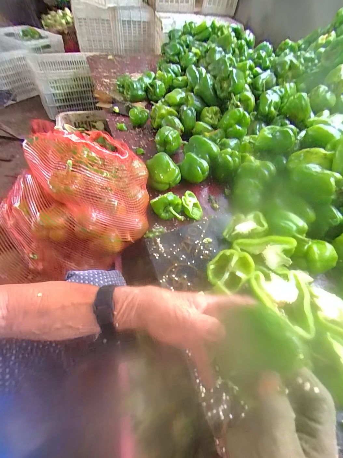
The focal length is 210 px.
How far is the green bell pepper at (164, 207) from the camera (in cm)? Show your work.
Edge pixels: (150, 205), (182, 205)
Real span ≈ 7.6 cm
Span in the image = 182 - 150 = 32 px
Depth = focal length * real span / span in the image = 210 * 7.6 / 32 = 49.9 cm
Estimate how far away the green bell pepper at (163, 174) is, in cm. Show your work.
Edge pixels: (162, 152), (162, 191)
Real span ≈ 10.6 cm
Span in the image = 191 - 152 = 39 px
Depth = focal length * real span / span in the image = 210 * 10.6 / 39 = 57.1 cm
